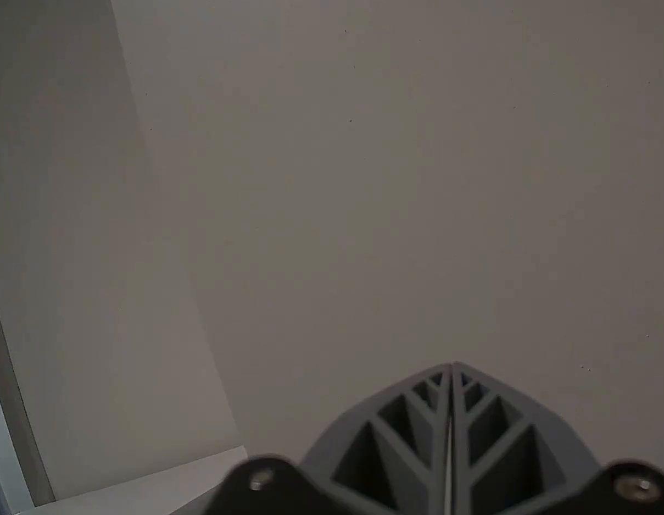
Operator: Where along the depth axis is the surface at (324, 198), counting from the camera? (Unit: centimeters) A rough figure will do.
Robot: 23 cm
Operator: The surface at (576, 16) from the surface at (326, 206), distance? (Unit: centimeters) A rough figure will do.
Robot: 13 cm
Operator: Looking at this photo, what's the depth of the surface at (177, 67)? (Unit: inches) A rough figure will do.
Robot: 10 in
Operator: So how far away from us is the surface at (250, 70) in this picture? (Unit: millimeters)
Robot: 248 mm
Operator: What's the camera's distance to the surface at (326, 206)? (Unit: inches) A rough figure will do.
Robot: 9 in
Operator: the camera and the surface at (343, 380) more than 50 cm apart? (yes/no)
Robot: No
